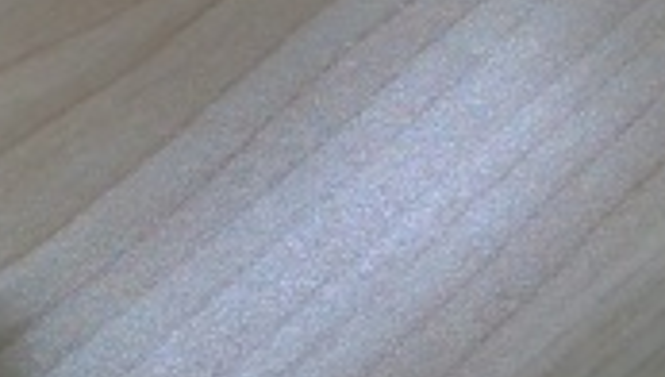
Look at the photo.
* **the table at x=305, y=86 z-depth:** 0.114 metres.
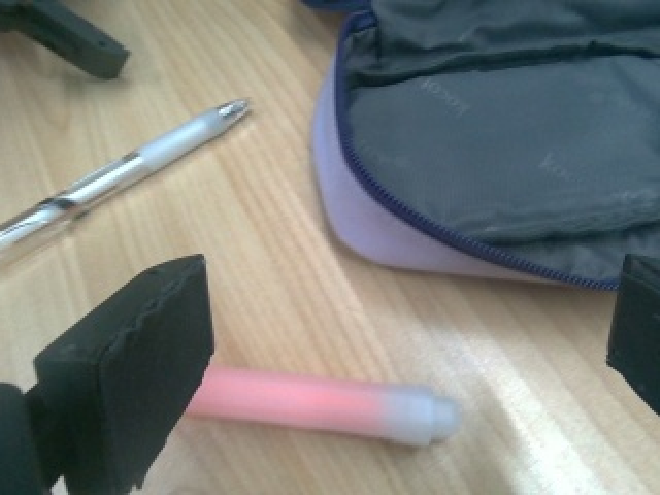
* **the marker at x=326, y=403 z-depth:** 0.125 metres.
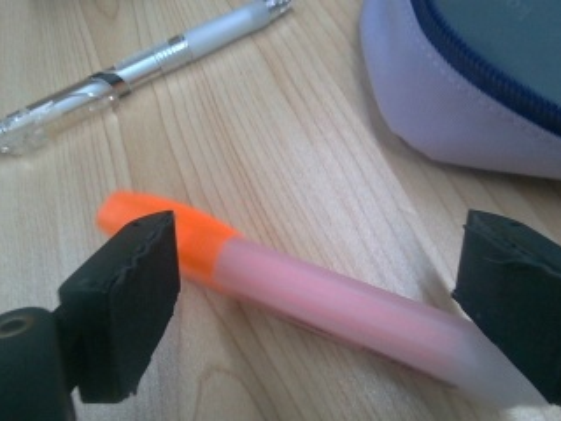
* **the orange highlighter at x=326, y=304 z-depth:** 0.085 metres.
